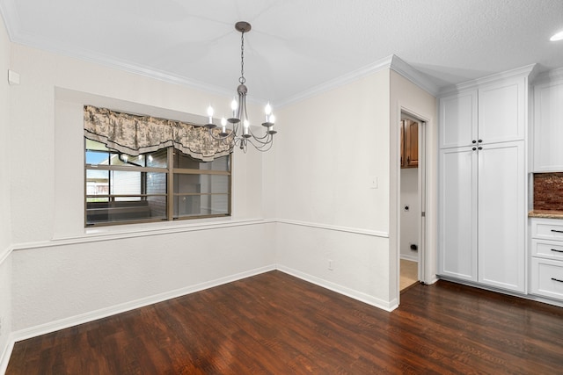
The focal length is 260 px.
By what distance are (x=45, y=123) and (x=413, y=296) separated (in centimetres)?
431

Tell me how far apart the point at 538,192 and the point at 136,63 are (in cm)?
512

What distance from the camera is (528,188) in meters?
3.32

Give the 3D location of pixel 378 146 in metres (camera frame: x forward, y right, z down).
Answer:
(2.93, 1.08, -0.46)

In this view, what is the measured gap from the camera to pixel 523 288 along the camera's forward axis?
3.02 m

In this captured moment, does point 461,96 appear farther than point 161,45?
Yes

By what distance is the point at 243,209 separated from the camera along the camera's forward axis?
4258 millimetres

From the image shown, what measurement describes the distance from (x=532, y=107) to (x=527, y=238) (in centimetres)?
160

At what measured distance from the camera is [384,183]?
2.86 meters

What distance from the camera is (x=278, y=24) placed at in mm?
2189

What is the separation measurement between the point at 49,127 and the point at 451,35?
376 cm

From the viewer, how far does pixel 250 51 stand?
2643 millimetres

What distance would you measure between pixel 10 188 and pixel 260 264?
9.78 feet

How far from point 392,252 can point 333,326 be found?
1012mm

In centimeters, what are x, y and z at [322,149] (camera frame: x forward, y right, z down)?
(358, 56, -52)

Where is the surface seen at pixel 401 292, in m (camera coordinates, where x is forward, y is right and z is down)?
(3.31, 1.51, 1.32)

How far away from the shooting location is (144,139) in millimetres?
3248

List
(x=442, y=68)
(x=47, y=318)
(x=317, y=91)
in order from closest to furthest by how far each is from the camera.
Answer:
(x=47, y=318), (x=442, y=68), (x=317, y=91)

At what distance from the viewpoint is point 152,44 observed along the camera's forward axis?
2504 mm

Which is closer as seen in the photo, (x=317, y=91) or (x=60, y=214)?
(x=60, y=214)

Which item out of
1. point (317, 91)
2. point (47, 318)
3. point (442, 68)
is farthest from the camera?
point (317, 91)

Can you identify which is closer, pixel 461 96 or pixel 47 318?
pixel 47 318

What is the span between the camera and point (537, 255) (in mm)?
2979
